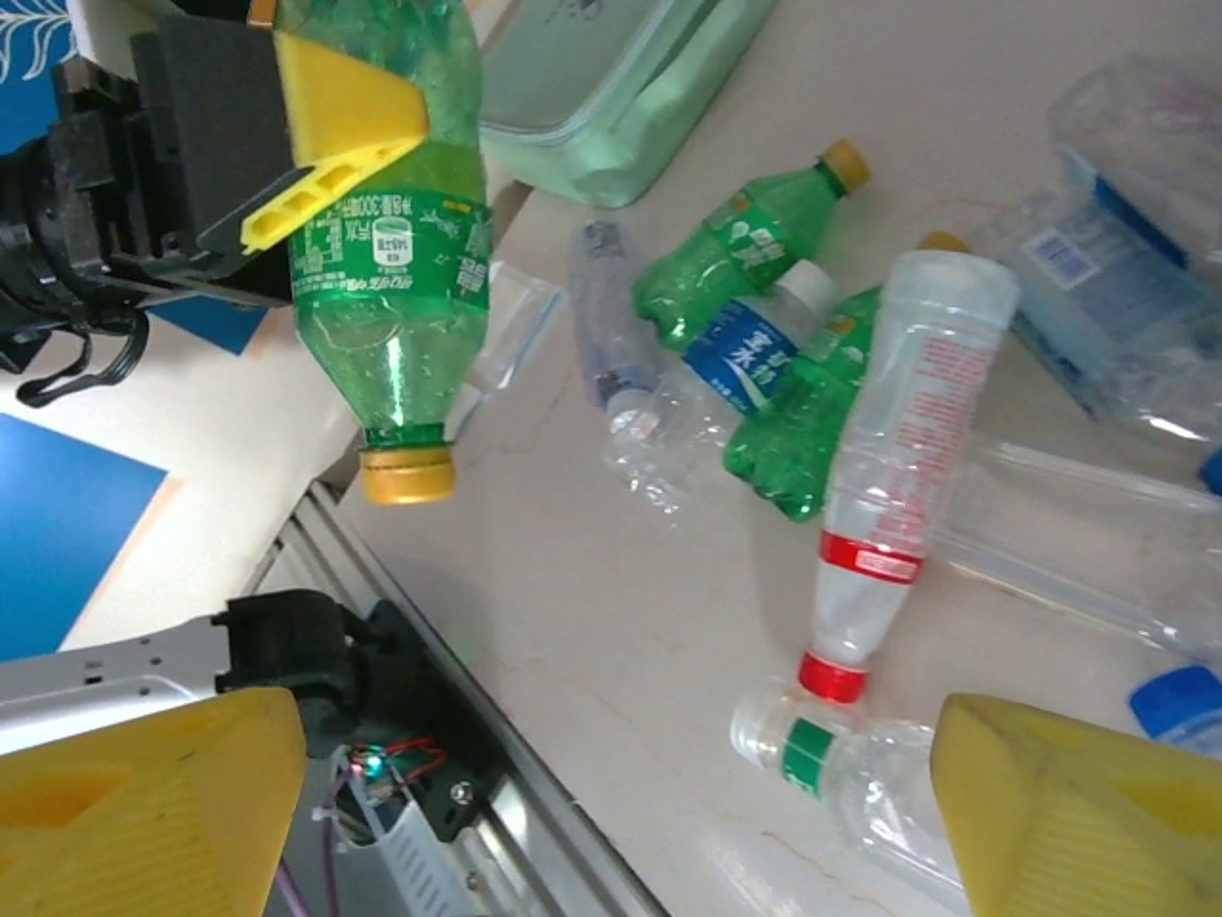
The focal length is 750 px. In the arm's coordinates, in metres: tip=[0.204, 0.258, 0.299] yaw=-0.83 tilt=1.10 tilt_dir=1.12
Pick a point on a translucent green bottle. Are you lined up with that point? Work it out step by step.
Translucent green bottle: at (388, 249)
Going straight down, the gripper lands at: (1040, 827)
Offset right in the picture ≈ -0.087 m
Offset up in the picture ≈ 0.139 m
Picture right, in the arm's axes = (cos(yaw), sin(yaw)) = (cos(-0.83), sin(-0.83)) = (0.675, -0.738)
Picture up, in the arm's axes = (-sin(yaw), cos(yaw)) = (0.738, 0.675)
Move = offset right × picture right + offset up × picture up = -0.087 × (0.675, -0.738) + 0.139 × (0.738, 0.675) = (0.044, 0.158) m
New position = tip + move = (0.204, 0.258) + (0.044, 0.158) = (0.248, 0.416) m
Distance to move = √(0.044² + 0.158²) = 0.164 m
Lined up (within 0.02 m)? 0.164 ≥ 0.02, so no
